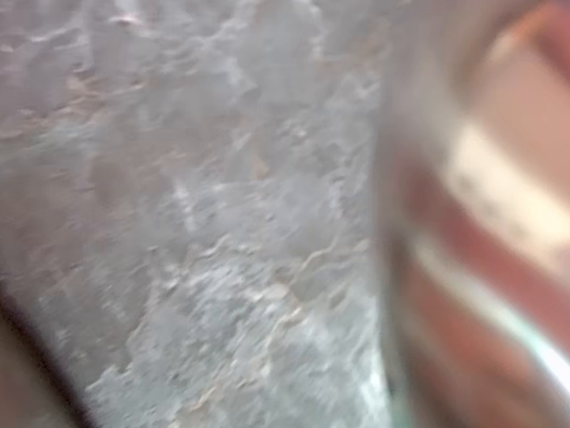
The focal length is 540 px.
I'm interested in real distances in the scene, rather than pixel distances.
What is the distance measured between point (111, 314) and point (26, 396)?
0.154 ft

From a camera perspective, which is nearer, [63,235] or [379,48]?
[379,48]

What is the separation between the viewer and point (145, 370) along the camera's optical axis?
0.555 ft

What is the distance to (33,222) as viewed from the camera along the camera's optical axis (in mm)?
176

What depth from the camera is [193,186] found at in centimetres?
12.9

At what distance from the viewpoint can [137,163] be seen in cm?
13.9

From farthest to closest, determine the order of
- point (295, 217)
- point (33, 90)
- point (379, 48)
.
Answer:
point (33, 90) → point (295, 217) → point (379, 48)

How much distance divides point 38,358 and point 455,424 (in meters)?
0.163

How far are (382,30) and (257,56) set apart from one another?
0.091 feet

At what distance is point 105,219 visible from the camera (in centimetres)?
15.4

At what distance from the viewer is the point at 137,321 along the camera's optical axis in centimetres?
16.3

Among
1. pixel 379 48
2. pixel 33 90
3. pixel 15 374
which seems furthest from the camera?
pixel 15 374

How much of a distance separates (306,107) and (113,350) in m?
0.104

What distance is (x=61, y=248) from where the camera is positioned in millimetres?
172

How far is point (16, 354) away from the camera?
199 millimetres

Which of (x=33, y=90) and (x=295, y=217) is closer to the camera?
(x=295, y=217)

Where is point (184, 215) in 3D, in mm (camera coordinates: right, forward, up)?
(-22, 135, 0)

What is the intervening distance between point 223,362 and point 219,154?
0.173ft

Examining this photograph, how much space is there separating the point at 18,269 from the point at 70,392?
0.040m

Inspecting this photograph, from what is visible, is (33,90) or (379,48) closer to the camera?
(379,48)

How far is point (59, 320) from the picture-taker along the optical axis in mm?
187

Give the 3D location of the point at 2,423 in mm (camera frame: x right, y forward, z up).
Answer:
(-79, 190, -55)

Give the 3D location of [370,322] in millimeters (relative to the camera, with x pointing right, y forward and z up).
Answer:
(18, 112, -20)
